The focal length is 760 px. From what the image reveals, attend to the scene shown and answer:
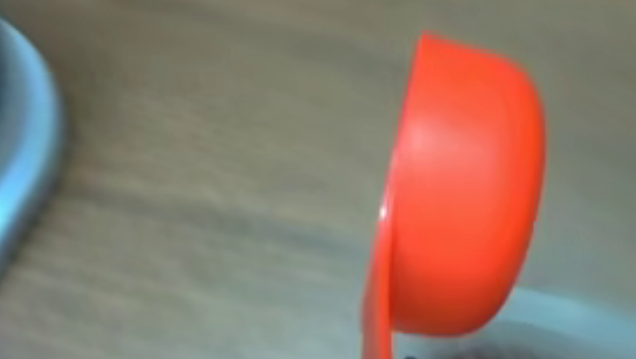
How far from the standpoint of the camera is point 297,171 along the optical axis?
1.193 ft

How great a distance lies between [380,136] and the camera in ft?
1.20

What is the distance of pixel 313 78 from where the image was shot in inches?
15.25

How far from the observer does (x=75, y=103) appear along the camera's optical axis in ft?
1.30

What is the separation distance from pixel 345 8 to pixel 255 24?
0.159ft

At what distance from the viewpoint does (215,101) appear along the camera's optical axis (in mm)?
387

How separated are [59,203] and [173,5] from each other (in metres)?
0.12

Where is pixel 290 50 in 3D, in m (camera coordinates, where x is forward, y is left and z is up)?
(0.397, 0.013, 0.067)

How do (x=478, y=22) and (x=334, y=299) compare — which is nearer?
(x=334, y=299)

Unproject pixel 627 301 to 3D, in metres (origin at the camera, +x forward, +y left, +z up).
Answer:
(0.313, -0.134, -0.053)

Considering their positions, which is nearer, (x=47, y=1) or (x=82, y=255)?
(x=82, y=255)

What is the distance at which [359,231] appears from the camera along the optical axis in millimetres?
345

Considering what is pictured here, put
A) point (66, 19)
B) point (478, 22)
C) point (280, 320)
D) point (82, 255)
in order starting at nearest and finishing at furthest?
point (280, 320)
point (82, 255)
point (478, 22)
point (66, 19)

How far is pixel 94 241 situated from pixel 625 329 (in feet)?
0.78

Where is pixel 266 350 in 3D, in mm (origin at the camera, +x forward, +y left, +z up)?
(326, 21, -73)

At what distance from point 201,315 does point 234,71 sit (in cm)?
12.8

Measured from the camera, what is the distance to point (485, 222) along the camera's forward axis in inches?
4.93

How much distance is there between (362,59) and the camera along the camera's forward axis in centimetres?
38.9

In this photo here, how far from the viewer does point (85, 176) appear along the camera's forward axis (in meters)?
0.38

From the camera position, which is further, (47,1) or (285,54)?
(47,1)

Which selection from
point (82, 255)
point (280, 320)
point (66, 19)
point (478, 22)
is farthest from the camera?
point (66, 19)

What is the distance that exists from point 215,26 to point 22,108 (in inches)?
4.18

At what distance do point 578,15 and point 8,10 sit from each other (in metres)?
0.30
